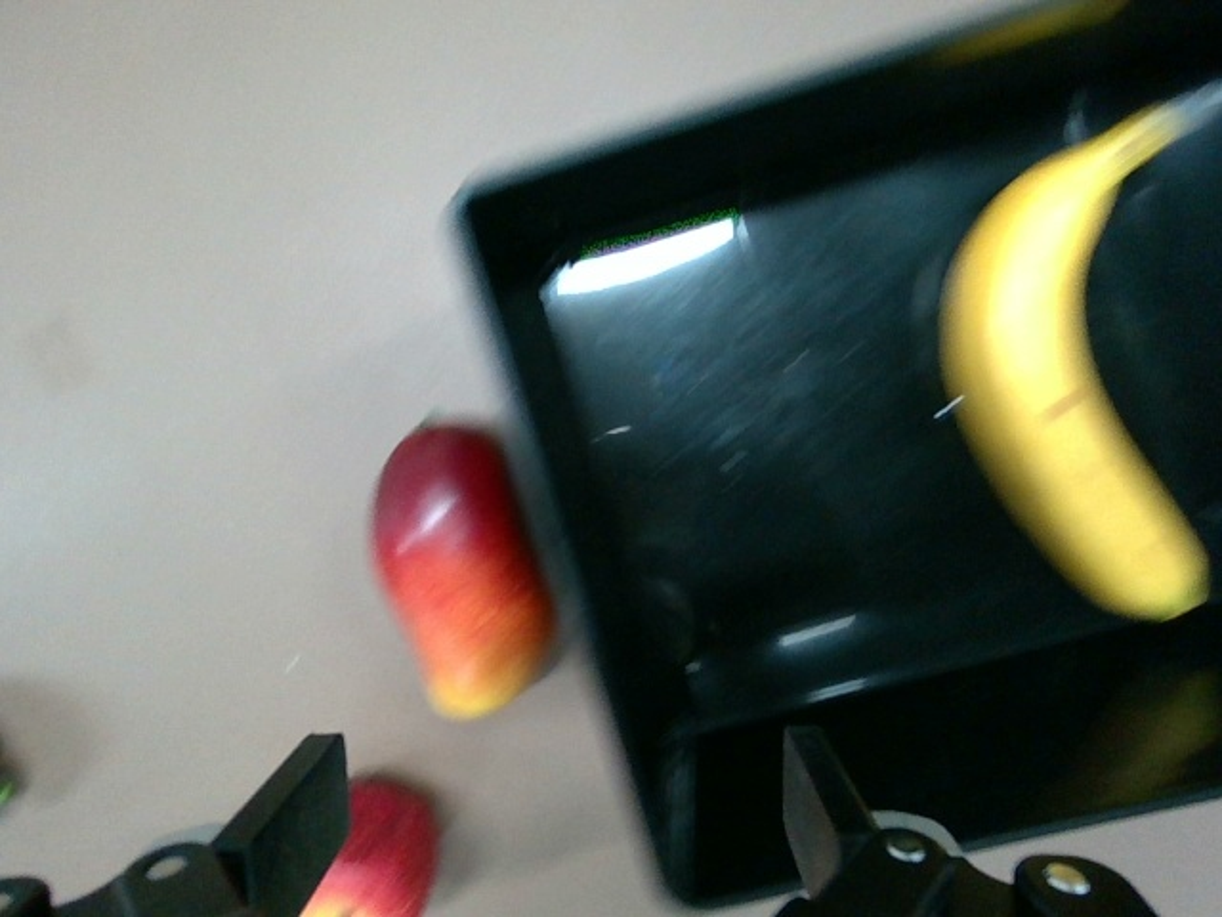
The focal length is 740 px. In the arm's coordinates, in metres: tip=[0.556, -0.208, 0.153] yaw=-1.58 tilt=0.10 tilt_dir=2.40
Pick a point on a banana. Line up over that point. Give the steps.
Banana: pixel (1054, 449)
Spot straight below the gripper: (604, 610)
Error right in the image ≈ 0.166 m
Error up in the image ≈ 0.046 m
Image right, in the arm's axes = (cos(yaw), sin(yaw)) = (cos(-1.58), sin(-1.58)) = (-0.009, -1.000)
Image up, in the arm's axes = (-sin(yaw), cos(yaw)) = (1.000, -0.009)
Move = error right × image right + error up × image up = 0.166 × (-0.009, -1.000) + 0.046 × (1.000, -0.009) = (0.045, -0.166) m
Target = tip + move = (0.556, -0.208) + (0.045, -0.166) = (0.601, -0.374) m
Length of the move = √(0.045² + (-0.166)²) = 0.172 m
Lined up before the move (within 0.02 m)? 0.172 ≥ 0.02, so no
